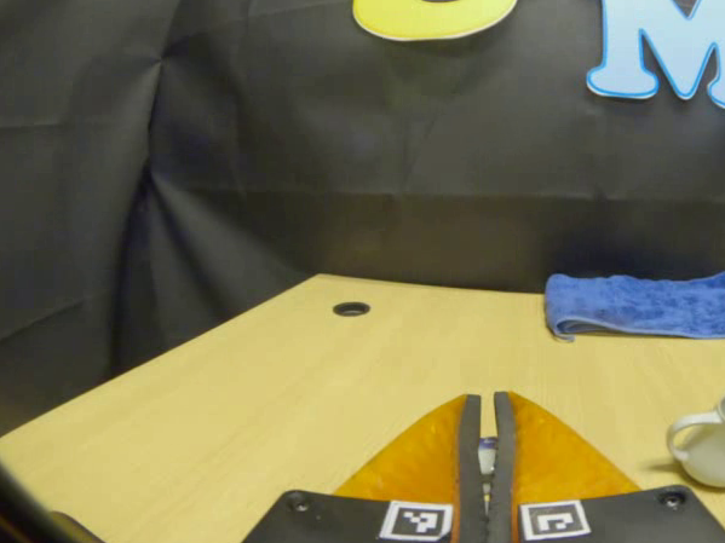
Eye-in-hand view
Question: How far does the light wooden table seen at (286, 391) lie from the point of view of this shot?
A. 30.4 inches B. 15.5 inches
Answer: B

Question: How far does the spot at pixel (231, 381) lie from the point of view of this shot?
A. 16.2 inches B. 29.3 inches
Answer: A

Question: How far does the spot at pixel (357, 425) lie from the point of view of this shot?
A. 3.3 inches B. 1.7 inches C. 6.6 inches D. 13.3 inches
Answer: D

